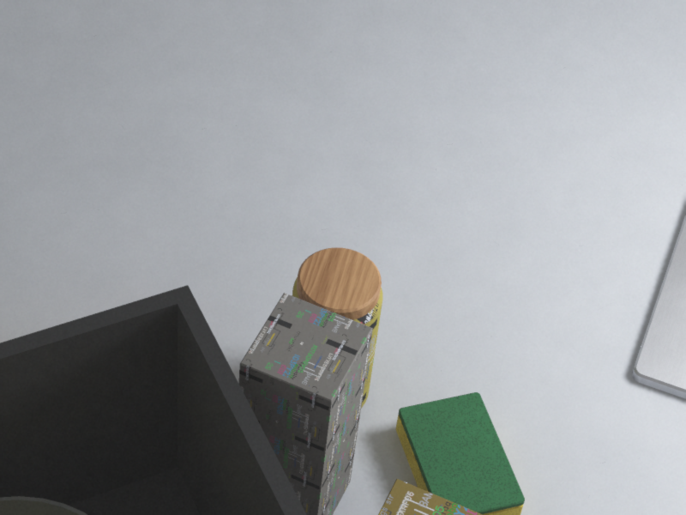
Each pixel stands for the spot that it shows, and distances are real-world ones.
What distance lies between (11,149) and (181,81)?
0.619 ft

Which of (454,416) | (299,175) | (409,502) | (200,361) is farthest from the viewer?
(299,175)

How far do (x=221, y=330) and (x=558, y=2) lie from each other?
1.893 feet

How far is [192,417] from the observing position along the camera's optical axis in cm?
126.1

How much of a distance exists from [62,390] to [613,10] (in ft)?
2.74

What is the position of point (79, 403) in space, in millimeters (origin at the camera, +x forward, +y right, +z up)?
(1238, -197, -109)

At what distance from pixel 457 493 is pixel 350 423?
0.417 ft

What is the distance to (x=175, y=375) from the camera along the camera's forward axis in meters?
1.27

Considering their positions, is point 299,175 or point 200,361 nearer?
point 200,361

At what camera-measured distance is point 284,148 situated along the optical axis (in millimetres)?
1613

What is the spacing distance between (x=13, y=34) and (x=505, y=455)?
690 mm

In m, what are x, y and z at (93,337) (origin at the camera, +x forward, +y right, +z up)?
(1.186, -0.179, -0.057)

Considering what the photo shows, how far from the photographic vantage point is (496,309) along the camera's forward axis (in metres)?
1.50

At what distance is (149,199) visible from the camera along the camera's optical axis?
1.56 meters

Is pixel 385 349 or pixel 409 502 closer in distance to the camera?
pixel 409 502

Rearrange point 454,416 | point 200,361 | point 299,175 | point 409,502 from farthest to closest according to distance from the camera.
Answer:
point 299,175 → point 454,416 → point 409,502 → point 200,361

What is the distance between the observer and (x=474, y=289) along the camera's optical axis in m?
1.52

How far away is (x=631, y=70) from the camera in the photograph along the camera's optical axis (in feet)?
5.65

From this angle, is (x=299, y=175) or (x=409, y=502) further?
(x=299, y=175)

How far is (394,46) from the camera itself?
1.72m

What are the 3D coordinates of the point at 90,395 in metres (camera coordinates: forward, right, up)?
(1.236, -0.189, -0.103)

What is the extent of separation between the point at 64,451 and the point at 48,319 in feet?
0.69

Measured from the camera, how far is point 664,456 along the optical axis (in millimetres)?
1413
